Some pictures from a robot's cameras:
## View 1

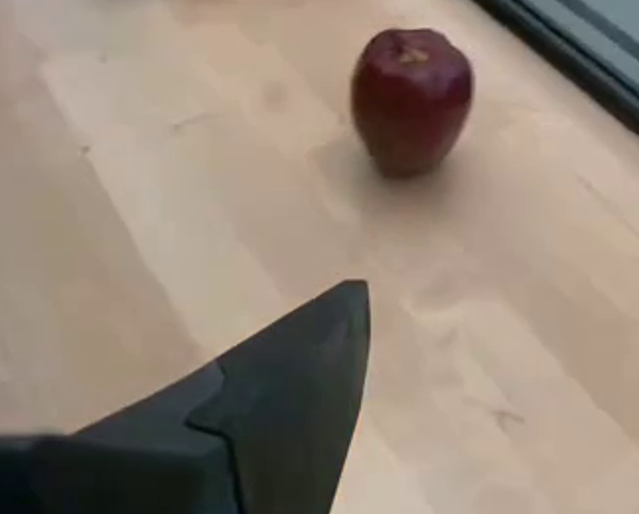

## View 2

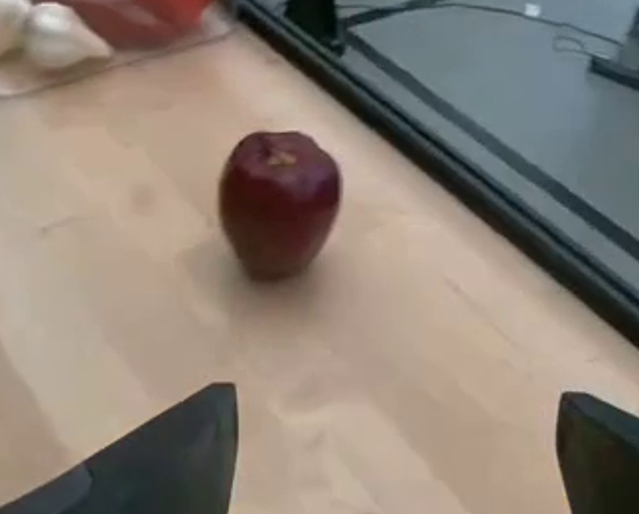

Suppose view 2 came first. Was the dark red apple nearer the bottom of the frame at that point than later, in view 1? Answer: yes
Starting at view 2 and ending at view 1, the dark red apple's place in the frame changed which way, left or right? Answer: right
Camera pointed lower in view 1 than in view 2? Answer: yes
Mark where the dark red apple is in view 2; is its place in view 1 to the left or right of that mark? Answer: right
